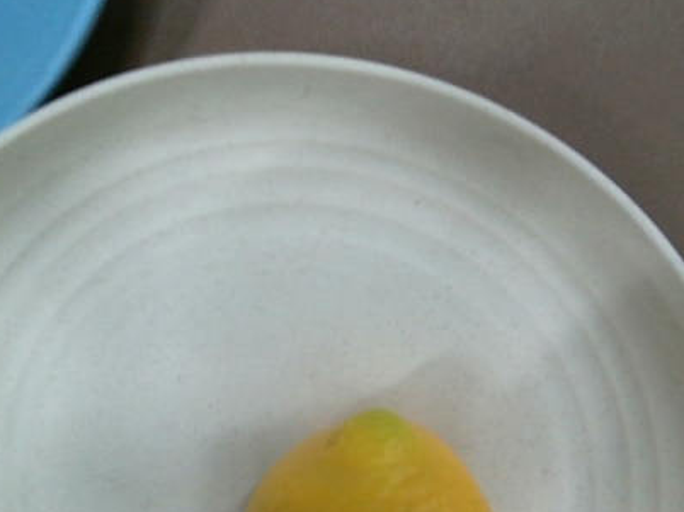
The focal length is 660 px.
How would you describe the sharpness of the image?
Soft and slightly blurry
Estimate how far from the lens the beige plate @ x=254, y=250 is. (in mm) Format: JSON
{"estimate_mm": 161}
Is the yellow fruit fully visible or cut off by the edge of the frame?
Cut off by the edge
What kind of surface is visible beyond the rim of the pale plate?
A plain brownish surface is visible beyond the rim of the plate.
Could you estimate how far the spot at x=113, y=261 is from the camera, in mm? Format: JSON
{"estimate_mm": 160}
